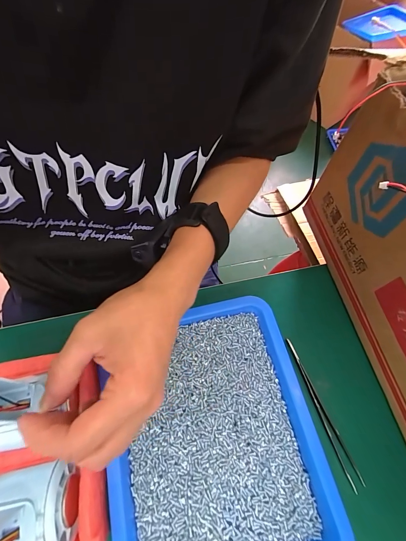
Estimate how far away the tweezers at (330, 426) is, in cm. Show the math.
Edges: (288, 338), (361, 484)
Actual span parallel to the image plane ≈ 15.7 cm
Span in the image = sqrt((361 - 288)^2 + (484 - 338)^2) = 163 px
Focal length ≈ 270 px
Distance from the camera = focal length * actual span / span in the image = 270 * 15.7 / 163 = 26.0 cm
